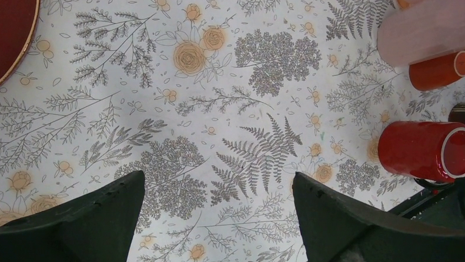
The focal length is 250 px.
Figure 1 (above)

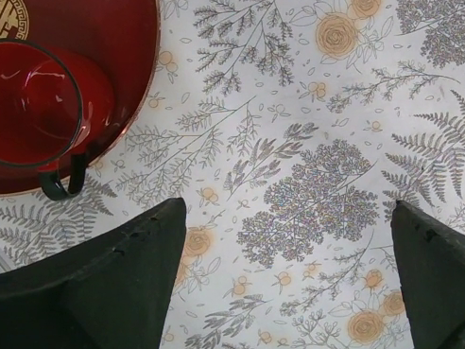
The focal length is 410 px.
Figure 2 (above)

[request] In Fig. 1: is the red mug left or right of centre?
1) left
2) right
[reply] 2)
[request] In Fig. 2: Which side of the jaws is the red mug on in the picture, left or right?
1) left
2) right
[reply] 1)
